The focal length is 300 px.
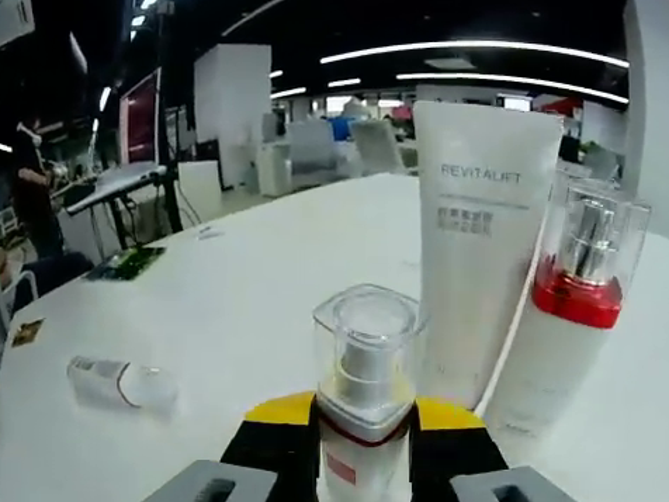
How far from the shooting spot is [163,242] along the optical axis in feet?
1.713

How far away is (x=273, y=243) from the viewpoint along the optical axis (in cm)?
47.5

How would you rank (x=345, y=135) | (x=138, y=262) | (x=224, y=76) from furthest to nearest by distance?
1. (x=224, y=76)
2. (x=345, y=135)
3. (x=138, y=262)

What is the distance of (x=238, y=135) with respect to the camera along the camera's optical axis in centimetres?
415.5

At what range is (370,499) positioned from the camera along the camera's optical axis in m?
0.106

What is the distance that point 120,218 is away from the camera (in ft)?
4.286

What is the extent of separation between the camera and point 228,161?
4182mm

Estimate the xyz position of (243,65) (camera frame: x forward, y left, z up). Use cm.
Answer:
(387.3, 148.7, 290.7)

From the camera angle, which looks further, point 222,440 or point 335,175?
point 335,175

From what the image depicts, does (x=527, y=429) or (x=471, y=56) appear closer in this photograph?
(x=527, y=429)

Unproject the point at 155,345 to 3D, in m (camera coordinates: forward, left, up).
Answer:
(0.254, 0.185, -0.093)

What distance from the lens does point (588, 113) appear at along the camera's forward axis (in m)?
3.337

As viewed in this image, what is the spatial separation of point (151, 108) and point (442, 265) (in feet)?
2.344

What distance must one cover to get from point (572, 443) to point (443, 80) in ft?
19.330

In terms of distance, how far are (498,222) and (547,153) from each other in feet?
0.109

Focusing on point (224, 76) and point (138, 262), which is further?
point (224, 76)

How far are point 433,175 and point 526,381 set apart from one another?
3.61 inches

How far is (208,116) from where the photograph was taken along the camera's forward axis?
4074mm

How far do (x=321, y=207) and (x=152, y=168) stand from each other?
0.405 meters

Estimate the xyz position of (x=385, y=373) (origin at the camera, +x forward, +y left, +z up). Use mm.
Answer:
(74, -13, -33)

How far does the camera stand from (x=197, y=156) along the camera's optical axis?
166.66 inches

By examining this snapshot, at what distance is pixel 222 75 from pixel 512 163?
482.8 cm

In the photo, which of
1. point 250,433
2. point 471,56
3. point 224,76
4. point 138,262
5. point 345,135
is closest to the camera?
point 250,433
